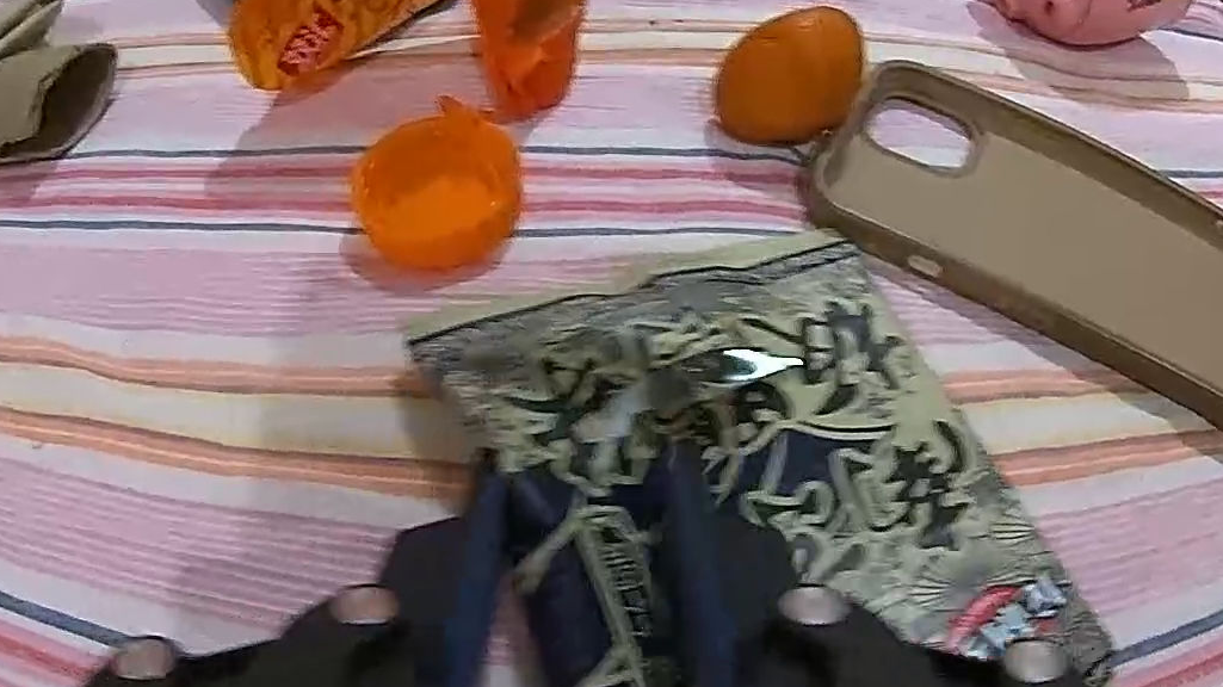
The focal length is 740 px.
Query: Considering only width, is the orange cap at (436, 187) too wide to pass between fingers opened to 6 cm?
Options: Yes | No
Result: No
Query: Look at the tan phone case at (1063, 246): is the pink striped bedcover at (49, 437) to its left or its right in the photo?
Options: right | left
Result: left
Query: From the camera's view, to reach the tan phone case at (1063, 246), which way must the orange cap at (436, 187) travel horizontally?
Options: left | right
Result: right
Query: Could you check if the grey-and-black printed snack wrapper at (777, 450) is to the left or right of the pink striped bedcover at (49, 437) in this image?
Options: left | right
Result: right
